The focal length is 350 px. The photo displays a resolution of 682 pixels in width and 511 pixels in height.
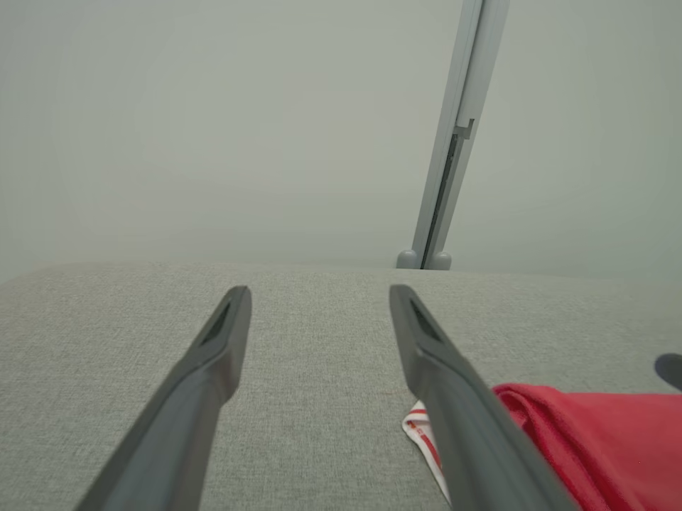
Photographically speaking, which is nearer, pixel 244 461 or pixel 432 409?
pixel 432 409

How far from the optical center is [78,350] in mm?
247

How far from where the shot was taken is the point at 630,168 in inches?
27.12

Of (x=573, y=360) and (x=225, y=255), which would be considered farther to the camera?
(x=225, y=255)

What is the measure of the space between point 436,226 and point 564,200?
257mm

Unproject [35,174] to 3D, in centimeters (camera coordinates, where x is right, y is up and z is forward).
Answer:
(-58.8, 15.8, 63.6)

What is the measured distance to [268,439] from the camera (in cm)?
19.2

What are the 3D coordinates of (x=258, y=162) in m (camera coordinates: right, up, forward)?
(-0.154, 0.176, 0.654)

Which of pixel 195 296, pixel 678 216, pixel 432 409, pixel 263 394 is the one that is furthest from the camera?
pixel 678 216

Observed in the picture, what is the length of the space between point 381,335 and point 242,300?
20.7 centimetres

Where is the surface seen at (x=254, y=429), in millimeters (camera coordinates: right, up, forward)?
(-51, -102, 198)

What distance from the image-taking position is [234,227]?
2.332 feet

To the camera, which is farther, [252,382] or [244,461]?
[252,382]

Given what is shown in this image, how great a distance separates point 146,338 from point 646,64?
85.7cm

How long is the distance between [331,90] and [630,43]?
50.9cm

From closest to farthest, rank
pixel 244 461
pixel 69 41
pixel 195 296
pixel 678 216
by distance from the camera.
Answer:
pixel 244 461, pixel 195 296, pixel 69 41, pixel 678 216

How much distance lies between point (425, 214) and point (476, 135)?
0.172m

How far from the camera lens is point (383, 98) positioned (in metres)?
0.615

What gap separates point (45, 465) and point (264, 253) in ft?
1.920

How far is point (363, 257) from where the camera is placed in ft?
2.488

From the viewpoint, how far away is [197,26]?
550 mm

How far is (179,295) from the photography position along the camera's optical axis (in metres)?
0.325

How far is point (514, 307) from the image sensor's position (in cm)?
34.4
